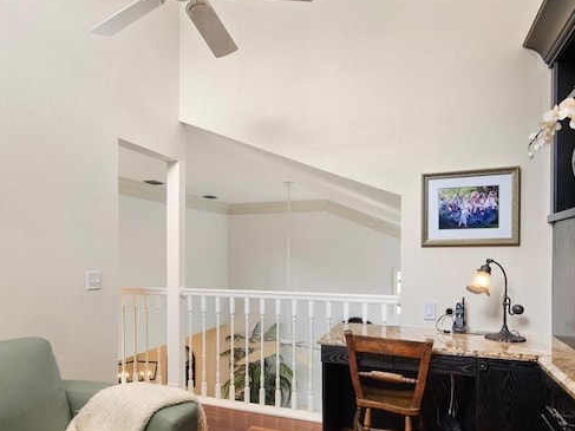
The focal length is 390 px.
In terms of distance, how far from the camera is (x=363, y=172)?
3000 millimetres

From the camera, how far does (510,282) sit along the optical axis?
104 inches

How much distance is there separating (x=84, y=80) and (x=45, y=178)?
2.35ft

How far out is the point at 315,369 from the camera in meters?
5.60

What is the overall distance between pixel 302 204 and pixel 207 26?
601 cm

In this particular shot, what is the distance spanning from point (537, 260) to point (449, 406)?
1.11m

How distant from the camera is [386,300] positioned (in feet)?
9.30

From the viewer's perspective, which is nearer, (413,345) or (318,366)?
(413,345)

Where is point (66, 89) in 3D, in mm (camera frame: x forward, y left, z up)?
(2263, 1332, 761)

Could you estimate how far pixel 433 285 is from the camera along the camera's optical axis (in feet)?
9.14

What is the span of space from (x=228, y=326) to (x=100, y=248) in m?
5.00

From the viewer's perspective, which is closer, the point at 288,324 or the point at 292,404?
the point at 292,404

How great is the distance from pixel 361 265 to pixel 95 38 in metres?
5.87

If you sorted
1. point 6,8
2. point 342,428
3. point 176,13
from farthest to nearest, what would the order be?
point 176,13 → point 342,428 → point 6,8

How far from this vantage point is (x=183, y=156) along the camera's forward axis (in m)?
3.50

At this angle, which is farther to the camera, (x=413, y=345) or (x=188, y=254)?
(x=188, y=254)

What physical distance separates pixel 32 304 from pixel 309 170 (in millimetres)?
2232

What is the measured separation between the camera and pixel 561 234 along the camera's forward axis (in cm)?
242

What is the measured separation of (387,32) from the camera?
9.71 feet

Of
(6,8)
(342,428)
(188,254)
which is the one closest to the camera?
(6,8)

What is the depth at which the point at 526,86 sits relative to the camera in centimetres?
271

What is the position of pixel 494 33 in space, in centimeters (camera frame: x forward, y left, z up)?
(276, -136, 120)

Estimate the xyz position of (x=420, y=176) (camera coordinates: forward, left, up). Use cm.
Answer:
(288, -94, 27)
